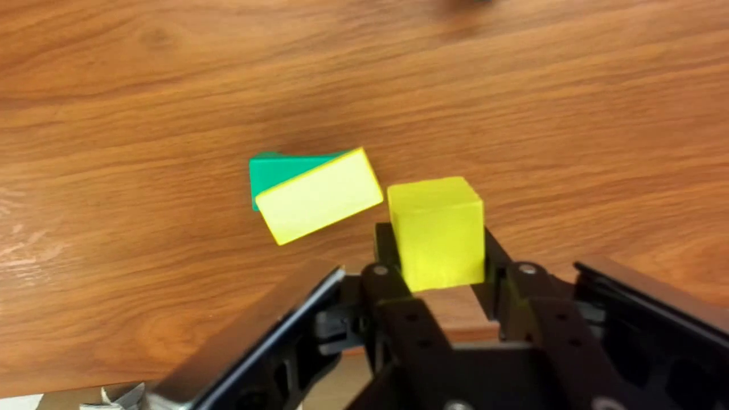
Q: Give the depth of the spot at pixel (93, 311) relative to the camera.
A: 28.5 centimetres
Q: What's the distance to the spot at pixel (266, 122) from the camera position?
A: 24.7 centimetres
Q: Distance between the spot at pixel (470, 63) and the spot at pixel (396, 318) please
A: 18.3 centimetres
Q: Can you tell if the spot at pixel (695, 201) is more than 10 centimetres away from the camera? (yes/no)
A: Yes
Q: Estimate depth: the spot at pixel (396, 318).
A: 9.7 centimetres
Q: Quick check: how far is the spot at pixel (695, 201) from the spot at pixel (93, 311)?
A: 39.5 centimetres
Q: Give the depth of the spot at pixel (319, 352) relative to the camera.
A: 11.9 centimetres
